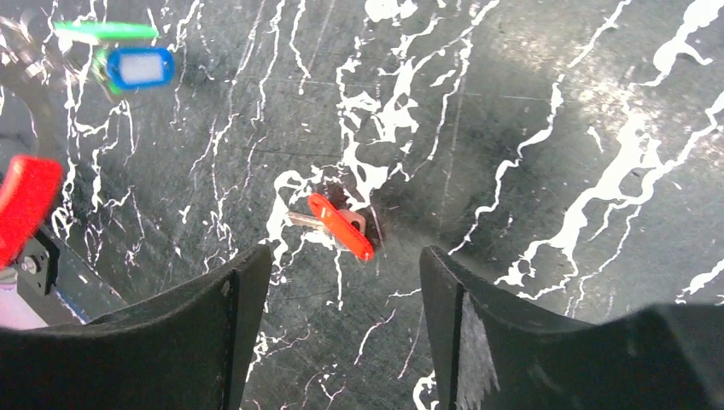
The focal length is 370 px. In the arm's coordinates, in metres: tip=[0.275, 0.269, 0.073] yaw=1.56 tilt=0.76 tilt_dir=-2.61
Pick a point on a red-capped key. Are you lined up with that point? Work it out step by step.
Red-capped key: at (340, 225)
Going straight down, the gripper lands at: (393, 218)
Gap right in the picture ≈ -0.026 m
Gap up in the picture ≈ -0.003 m
Picture right, in the arm's axes = (cos(yaw), sin(yaw)) = (cos(1.56), sin(1.56)) = (0.011, 1.000)
Picture up, in the arm's axes = (-sin(yaw), cos(yaw)) = (-1.000, 0.011)
Move = gap right * picture right + gap up * picture up = -0.026 * (0.011, 1.000) + (-0.003) * (-1.000, 0.011) = (0.003, -0.026) m
Goal = tip + move = (0.275, 0.269) + (0.003, -0.026) = (0.278, 0.243) m
Length of the move = sqrt(0.003^2 + (-0.026)^2) = 0.026 m
Lined up (within 0.02 m)? 0.026 >= 0.02, so no
